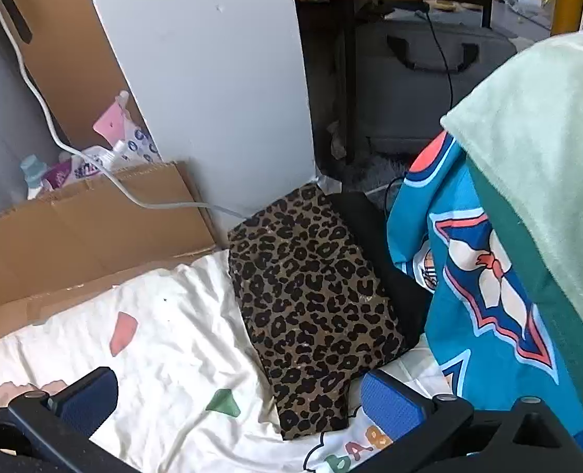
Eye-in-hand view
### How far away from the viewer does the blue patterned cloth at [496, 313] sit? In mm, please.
About 370mm.

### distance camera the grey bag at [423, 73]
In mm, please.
About 685mm.

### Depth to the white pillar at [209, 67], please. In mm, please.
About 468mm.

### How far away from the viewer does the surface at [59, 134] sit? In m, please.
About 0.782m.

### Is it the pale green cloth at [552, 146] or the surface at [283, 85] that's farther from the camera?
The surface at [283, 85].

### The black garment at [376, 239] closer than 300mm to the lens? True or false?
False.

